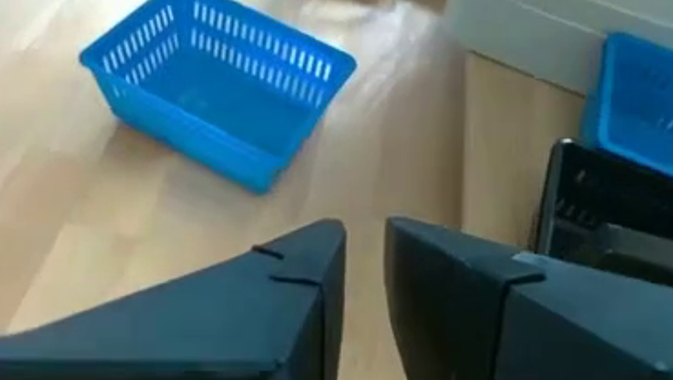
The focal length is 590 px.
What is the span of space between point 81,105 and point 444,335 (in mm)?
422

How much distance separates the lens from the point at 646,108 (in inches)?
17.03

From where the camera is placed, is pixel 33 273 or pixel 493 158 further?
pixel 493 158

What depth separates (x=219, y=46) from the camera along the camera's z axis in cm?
46.8

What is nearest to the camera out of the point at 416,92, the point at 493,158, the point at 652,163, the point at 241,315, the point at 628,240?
the point at 241,315

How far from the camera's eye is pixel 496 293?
6.8 centimetres

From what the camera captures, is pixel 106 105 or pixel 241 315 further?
pixel 106 105

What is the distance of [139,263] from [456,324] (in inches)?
12.74

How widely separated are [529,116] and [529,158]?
0.045 metres

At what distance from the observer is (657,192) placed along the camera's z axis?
344mm

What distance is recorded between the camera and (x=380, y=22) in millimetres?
578

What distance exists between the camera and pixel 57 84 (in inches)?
17.39

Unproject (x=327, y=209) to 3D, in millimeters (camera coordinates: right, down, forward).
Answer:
(-7, 13, 423)

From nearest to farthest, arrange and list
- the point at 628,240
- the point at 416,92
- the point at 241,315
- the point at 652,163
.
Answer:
the point at 241,315 → the point at 628,240 → the point at 652,163 → the point at 416,92

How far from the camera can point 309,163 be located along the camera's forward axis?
0.445 m

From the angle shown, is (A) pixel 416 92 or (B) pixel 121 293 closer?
(B) pixel 121 293

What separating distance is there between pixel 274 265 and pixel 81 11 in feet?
1.662

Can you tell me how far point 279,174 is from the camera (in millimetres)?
432

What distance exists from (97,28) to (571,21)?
38.1 cm

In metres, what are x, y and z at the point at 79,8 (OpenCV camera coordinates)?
(-0.229, -0.161, 0.504)

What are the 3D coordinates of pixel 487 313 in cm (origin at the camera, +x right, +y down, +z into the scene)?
(1.7, 1.4, 7.0)

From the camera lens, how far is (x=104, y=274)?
35.8 centimetres

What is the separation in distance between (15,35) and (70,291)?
0.809 feet
